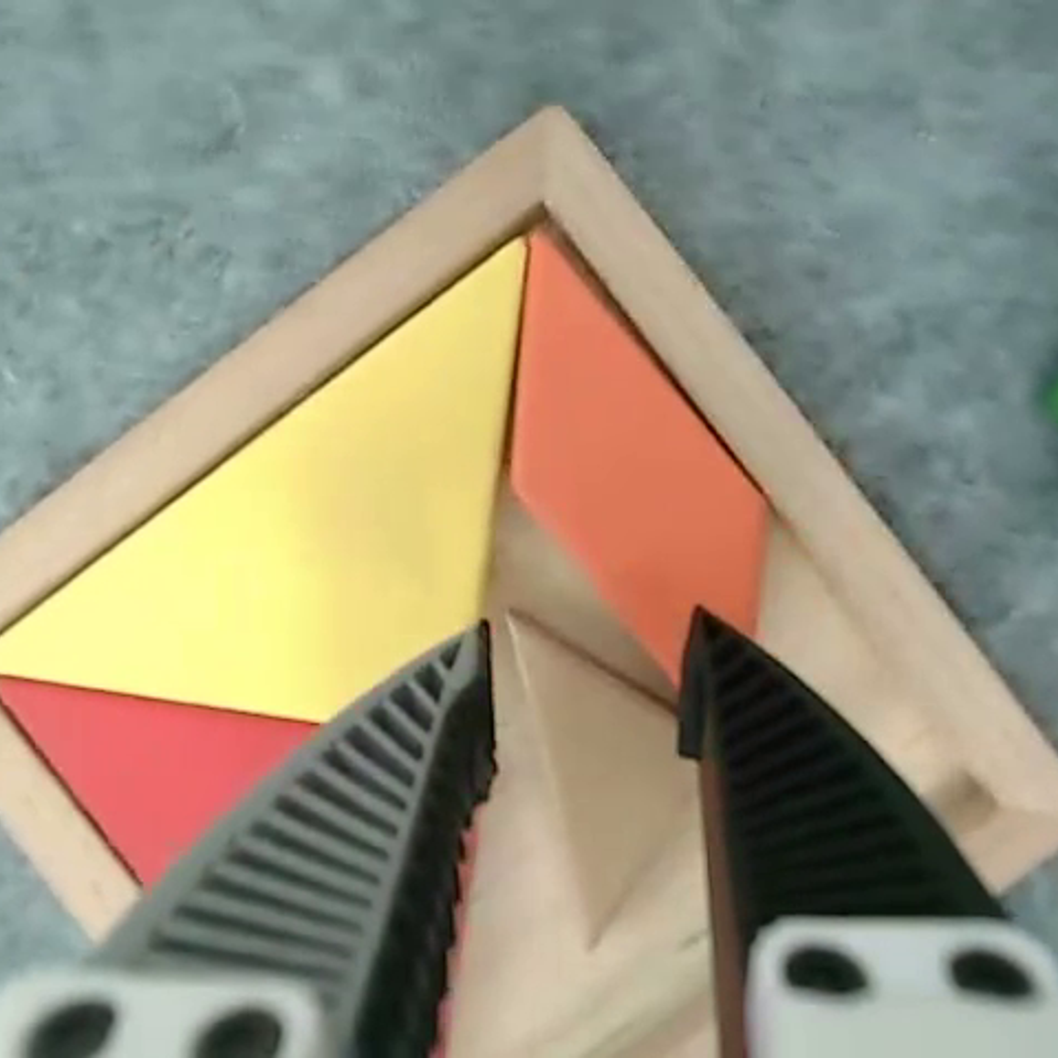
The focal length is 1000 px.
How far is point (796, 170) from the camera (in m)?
0.13
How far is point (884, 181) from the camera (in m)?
0.13
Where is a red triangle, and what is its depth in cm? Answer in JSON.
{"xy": [139, 761], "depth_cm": 13.0}
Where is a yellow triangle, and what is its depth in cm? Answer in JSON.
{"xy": [318, 530], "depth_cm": 12.7}
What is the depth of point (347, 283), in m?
0.13
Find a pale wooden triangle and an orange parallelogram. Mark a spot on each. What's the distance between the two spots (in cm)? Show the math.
Pale wooden triangle: pixel (589, 783), depth ≈ 13.2 cm
Orange parallelogram: pixel (635, 474), depth ≈ 12.8 cm
Offset across the image ≈ 4.1 cm
Depth offset = 13.2 − 12.8 = 0.4 cm
Distance = √(offset across the image² + depth offset²) = √(4.1² + 0.4²) = 4.1 cm
